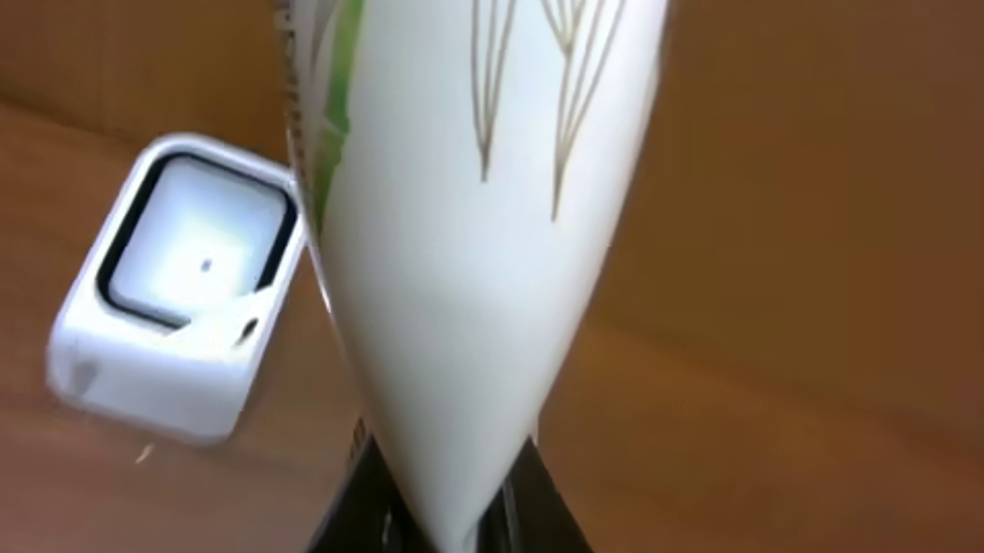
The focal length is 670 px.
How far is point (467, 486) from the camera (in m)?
0.073
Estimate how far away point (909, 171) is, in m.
0.353
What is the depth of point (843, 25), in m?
0.300
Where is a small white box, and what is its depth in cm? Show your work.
Position in the image: (169, 313)
Opposite edges: (127, 419), (232, 149)
Apparent span = √((232 - 127)² + (419 - 149)²) = 290 px
Actual span ≈ 14.1 cm
Depth = focal length · actual span / apparent span = 670 · 14.1 / 290 = 32.6 cm
